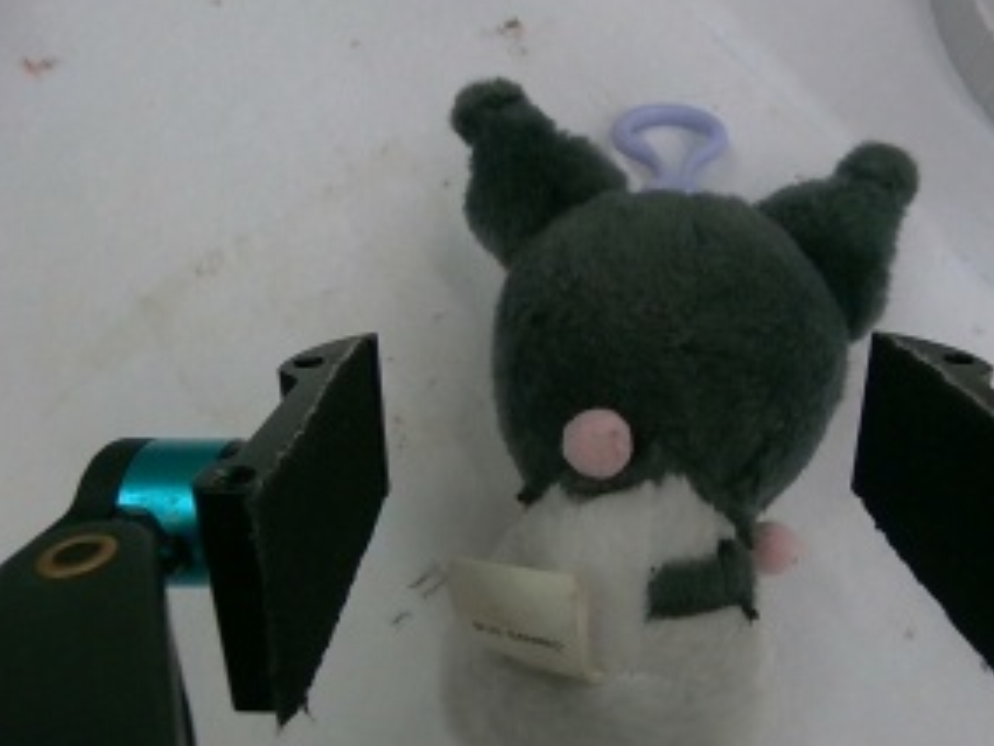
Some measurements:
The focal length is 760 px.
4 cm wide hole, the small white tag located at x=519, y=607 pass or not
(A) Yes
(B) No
(A) Yes
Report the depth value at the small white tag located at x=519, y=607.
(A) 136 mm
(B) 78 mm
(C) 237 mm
(B) 78 mm
